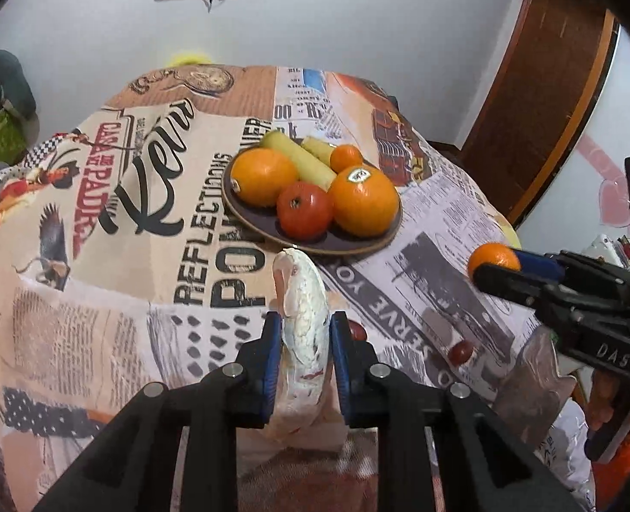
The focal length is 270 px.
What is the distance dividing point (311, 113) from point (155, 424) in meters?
0.468

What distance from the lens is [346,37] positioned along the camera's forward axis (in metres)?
1.024

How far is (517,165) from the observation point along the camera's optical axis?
4.813 feet

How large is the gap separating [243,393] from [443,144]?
2.397 meters

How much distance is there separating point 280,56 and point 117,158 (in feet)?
3.817

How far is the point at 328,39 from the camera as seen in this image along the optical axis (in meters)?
1.015

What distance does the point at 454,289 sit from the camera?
0.795 feet

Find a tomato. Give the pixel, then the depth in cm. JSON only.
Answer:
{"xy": [304, 210], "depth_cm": 20.4}

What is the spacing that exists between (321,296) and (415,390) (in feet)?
0.207

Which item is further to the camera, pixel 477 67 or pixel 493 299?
pixel 477 67

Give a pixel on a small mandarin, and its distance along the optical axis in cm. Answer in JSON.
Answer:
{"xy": [346, 157], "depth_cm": 24.7}

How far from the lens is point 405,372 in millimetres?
170

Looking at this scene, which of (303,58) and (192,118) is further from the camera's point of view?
(303,58)

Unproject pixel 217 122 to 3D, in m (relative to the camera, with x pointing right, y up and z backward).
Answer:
(-0.148, 0.204, -0.348)

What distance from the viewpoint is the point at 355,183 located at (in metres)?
0.215

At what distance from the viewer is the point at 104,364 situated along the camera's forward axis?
0.119 metres

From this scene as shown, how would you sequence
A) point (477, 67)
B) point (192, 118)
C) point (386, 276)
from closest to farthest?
point (386, 276) → point (192, 118) → point (477, 67)

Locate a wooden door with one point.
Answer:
(536, 105)

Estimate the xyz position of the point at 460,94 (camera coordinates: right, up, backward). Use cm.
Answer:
(114.1, 123.9, -154.0)

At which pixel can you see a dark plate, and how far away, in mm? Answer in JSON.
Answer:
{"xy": [351, 248], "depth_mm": 224}

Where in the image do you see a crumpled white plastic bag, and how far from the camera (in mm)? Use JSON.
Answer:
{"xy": [303, 294], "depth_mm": 117}

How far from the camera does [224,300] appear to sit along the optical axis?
0.598ft
